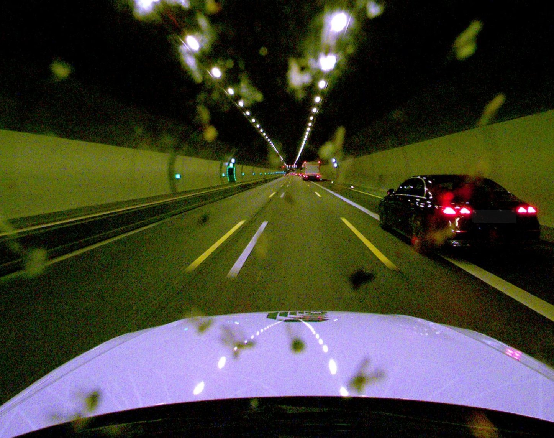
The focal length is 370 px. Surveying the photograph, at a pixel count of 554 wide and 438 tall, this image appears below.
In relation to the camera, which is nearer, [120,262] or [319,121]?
[120,262]

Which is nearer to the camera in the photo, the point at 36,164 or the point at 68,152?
the point at 36,164

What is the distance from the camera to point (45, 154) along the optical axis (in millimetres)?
15044

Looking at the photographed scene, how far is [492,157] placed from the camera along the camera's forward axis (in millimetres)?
12299

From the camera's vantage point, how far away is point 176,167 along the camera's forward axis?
31388 mm

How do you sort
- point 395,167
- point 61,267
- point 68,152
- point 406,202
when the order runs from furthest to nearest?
point 395,167, point 68,152, point 406,202, point 61,267

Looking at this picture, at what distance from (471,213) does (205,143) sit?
3399 cm

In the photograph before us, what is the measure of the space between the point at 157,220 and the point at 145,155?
1396 cm

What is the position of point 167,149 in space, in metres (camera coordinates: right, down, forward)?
(-8.22, -5.26, 28.02)

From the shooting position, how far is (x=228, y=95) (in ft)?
90.5

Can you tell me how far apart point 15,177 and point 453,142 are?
16.9m

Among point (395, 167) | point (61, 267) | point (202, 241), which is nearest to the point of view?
point (61, 267)

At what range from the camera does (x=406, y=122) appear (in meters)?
19.0

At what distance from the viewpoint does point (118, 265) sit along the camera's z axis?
6.29 meters

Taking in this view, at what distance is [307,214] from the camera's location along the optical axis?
44.6ft

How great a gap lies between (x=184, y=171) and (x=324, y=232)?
26.3 m

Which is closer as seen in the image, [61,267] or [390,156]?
[61,267]

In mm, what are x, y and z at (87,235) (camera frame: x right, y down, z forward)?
(-4198, 329, 8598)

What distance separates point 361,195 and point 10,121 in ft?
63.7

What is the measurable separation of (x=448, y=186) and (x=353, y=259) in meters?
2.04

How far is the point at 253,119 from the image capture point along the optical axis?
133 feet

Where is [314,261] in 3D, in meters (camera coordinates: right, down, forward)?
(0.66, 0.69, 6.41)

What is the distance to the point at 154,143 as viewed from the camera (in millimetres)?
25298
